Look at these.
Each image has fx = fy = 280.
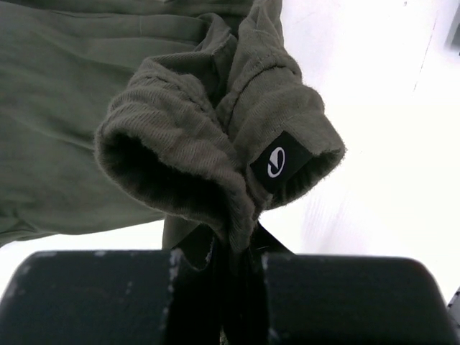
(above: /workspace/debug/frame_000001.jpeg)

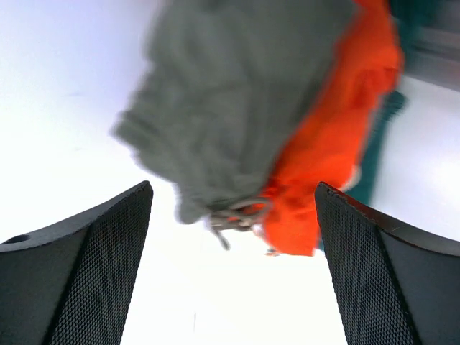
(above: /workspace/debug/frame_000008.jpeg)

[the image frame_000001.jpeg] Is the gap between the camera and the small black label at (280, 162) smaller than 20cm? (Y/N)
Y

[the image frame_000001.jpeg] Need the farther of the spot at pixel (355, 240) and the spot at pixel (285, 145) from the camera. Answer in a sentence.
Of the spot at pixel (355, 240) and the spot at pixel (285, 145), the one farther from the camera is the spot at pixel (355, 240).

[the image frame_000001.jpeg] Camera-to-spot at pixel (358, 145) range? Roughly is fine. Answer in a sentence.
The range from the camera to the spot at pixel (358, 145) is 33cm.

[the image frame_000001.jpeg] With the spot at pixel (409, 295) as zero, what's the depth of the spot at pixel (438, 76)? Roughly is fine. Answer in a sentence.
Measured from the camera, the spot at pixel (438, 76) sits behind the spot at pixel (409, 295) by 28cm.

